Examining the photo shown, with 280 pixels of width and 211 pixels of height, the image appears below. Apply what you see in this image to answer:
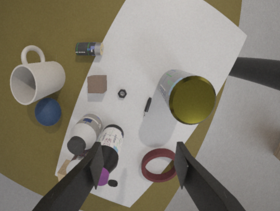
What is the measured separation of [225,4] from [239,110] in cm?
115.7

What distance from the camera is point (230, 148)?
124.7 centimetres

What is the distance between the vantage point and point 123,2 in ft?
0.815

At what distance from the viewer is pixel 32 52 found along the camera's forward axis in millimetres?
275

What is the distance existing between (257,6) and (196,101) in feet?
4.832

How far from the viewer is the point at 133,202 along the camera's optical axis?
0.406 m

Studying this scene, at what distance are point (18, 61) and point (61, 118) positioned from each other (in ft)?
0.624

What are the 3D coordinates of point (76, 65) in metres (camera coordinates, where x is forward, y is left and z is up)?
(0.287, 0.132, 0.083)

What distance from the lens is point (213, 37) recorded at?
264 millimetres

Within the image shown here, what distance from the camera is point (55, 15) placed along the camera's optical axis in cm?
25.1

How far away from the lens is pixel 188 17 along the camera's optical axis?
25.4 centimetres

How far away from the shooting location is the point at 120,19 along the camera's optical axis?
25.8 cm

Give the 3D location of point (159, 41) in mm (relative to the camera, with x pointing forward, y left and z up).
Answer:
(271, -37, 124)

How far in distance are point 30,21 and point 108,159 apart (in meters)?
0.357

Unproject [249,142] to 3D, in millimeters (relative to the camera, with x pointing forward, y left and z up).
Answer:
(1233, -1129, -378)

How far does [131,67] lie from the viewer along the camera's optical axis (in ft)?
0.941
